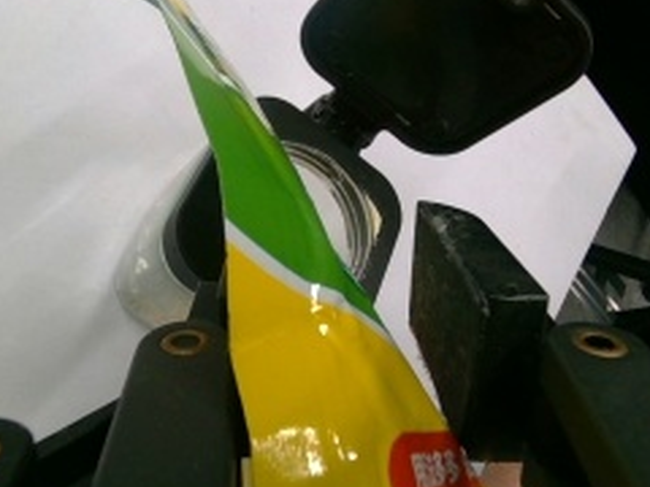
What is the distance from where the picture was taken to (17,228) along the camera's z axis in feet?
0.729

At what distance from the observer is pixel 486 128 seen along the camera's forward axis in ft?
0.660

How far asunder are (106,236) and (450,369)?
189 millimetres

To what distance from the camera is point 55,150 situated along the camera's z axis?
0.237 m

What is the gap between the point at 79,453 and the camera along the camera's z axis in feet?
0.223

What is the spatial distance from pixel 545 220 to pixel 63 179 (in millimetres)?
299

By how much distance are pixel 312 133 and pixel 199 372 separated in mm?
149

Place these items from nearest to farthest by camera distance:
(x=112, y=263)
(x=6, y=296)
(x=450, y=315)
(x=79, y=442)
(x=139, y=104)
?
(x=79, y=442) < (x=450, y=315) < (x=6, y=296) < (x=112, y=263) < (x=139, y=104)

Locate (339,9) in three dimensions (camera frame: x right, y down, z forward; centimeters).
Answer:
(0.4, -7.3, 18.3)

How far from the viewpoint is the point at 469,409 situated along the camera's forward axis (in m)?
0.083

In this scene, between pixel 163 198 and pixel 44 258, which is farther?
pixel 163 198

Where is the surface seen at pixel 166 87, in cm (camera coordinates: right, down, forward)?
(-7.5, -7.3, 27.2)

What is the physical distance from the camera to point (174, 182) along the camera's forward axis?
26.0 centimetres

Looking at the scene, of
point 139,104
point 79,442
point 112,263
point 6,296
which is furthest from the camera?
point 139,104

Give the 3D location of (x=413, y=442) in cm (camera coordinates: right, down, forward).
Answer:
(1.1, 2.5, 7.5)

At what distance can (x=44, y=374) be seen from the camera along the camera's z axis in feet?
0.705

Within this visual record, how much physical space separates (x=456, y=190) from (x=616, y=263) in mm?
1126

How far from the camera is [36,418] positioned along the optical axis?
8.27 inches

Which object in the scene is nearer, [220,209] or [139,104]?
[220,209]

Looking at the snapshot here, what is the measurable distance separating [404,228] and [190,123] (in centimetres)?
13.0

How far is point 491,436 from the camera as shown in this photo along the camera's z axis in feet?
0.277

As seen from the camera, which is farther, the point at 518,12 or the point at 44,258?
the point at 44,258
